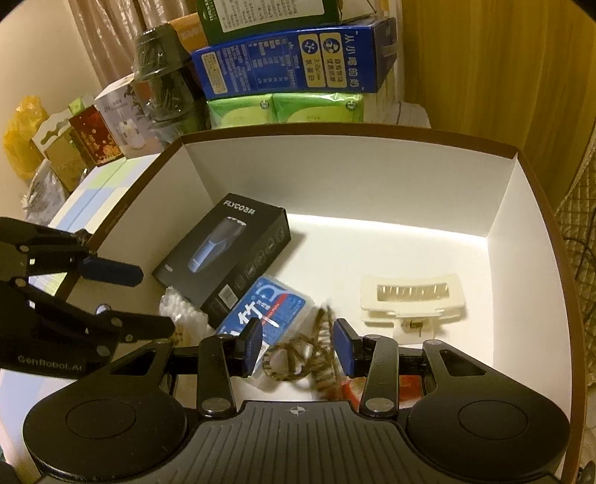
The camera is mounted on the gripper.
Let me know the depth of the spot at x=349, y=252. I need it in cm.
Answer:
Approximately 27.8cm.
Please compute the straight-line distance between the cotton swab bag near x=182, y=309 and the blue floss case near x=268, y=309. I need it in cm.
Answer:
Estimated: 6.9cm.
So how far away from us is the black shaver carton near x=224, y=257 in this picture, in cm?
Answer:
Maybe 24.6cm.
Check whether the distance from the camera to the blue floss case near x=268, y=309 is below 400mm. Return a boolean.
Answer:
true
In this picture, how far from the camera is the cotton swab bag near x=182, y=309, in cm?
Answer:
Estimated at 20.0cm.
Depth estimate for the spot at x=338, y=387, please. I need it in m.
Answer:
Estimated at 0.189m.
